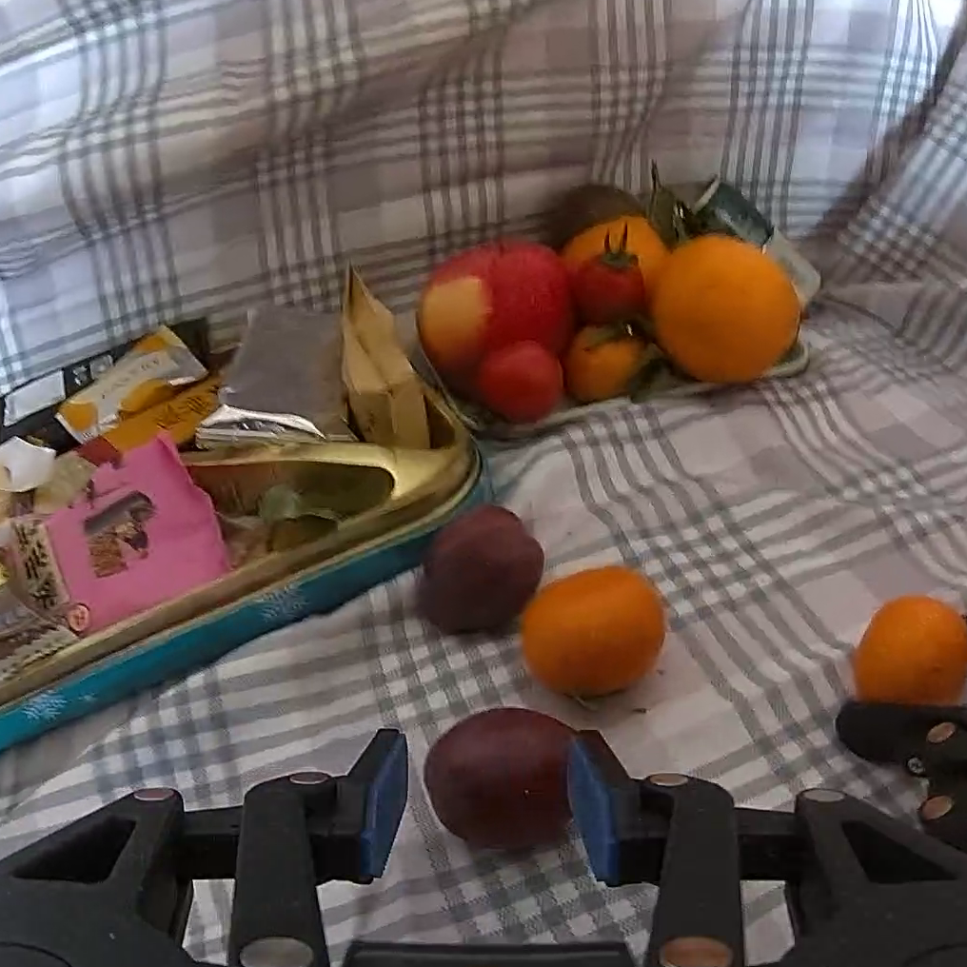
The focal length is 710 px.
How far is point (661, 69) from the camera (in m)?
0.319
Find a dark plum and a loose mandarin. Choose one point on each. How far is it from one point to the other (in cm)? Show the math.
Dark plum: pixel (500, 778), depth ~ 16.8 cm
Loose mandarin: pixel (593, 630), depth ~ 19.7 cm
Gap across the image ~ 4.3 cm
Depth gap = 19.7 - 16.8 = 2.9 cm
Distance = sqrt(gap across the image**2 + depth gap**2) = sqrt(4.3**2 + 2.9**2) = 5.2 cm
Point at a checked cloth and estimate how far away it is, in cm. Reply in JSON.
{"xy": [817, 495], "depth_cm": 25.9}
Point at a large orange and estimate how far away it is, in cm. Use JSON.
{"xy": [726, 309], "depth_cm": 27.3}
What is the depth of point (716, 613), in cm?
22.8
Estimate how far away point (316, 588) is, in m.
0.237
